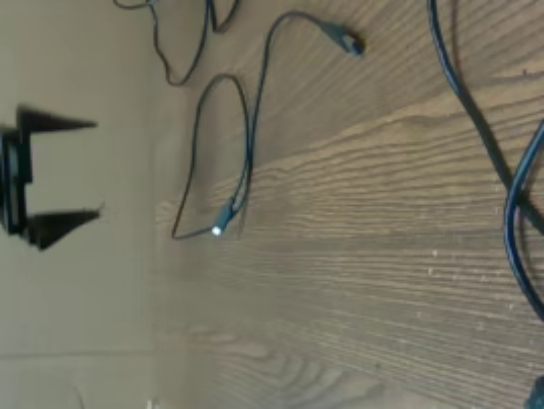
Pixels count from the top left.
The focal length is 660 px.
Could you tell me how far apart point (263, 104) and point (472, 215) really are?
(A) 0.465 m
(B) 0.188 m
(C) 0.296 m
(D) 0.732 m
Answer:
(C) 0.296 m
Is the gap between the camera and point (318, 329) smaller than 1 m?
(A) Yes
(B) No
Answer:
(A) Yes
What's the depth of point (263, 104) in this frame?
(A) 1.273 m
(B) 0.283 m
(C) 0.601 m
(D) 2.699 m
Answer:
(C) 0.601 m
Which sits further from the lens, point (342, 250) or point (472, 215)?
(A) point (342, 250)
(B) point (472, 215)
Answer:
(A) point (342, 250)
